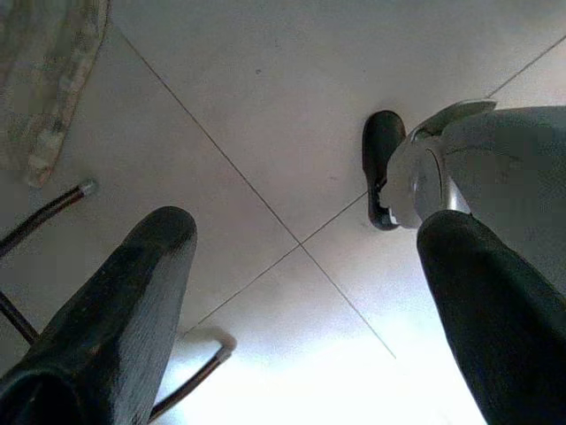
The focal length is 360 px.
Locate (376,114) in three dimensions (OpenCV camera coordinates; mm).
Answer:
(141, -152, 565)

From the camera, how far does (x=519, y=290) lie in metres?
0.06

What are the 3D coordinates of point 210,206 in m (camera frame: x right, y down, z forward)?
(-0.131, -0.009, 0.628)

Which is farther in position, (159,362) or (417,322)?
(417,322)

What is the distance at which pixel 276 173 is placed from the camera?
0.60 m

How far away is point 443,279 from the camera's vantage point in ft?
0.29

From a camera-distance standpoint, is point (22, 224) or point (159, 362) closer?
point (159, 362)

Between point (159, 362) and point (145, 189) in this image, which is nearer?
point (159, 362)

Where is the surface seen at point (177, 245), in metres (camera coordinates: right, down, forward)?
(-0.025, 0.008, 0.083)

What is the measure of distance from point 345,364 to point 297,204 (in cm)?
30.6

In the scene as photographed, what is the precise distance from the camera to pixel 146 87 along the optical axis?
0.60 metres

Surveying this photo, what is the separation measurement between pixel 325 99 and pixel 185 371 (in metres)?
0.56

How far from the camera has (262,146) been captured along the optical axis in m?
0.60

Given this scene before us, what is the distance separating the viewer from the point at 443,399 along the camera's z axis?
0.65 meters

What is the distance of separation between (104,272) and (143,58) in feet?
2.03

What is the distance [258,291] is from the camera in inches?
25.54

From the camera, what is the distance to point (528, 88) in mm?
547

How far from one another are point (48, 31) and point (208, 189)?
14.44 inches

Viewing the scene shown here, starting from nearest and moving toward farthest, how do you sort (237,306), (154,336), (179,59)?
1. (154,336)
2. (179,59)
3. (237,306)

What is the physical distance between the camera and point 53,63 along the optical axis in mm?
604

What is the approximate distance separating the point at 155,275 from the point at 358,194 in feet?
1.80

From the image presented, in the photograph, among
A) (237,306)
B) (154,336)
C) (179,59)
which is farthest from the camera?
(237,306)

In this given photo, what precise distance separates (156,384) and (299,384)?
2.170 feet
